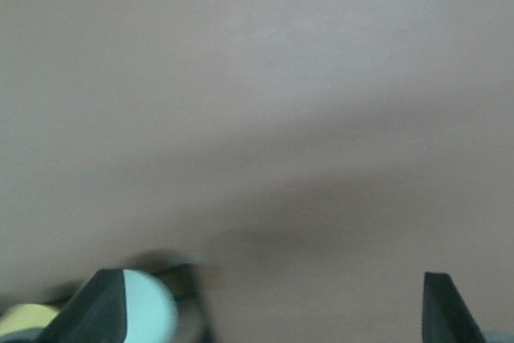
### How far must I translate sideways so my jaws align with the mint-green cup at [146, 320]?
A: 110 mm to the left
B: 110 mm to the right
A

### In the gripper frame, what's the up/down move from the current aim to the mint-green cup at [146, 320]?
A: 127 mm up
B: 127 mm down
B

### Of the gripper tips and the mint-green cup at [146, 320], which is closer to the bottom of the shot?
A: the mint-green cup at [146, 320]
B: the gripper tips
A

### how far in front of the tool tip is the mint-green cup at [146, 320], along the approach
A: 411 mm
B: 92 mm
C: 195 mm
C

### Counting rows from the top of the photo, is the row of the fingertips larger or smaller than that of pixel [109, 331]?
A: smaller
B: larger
A

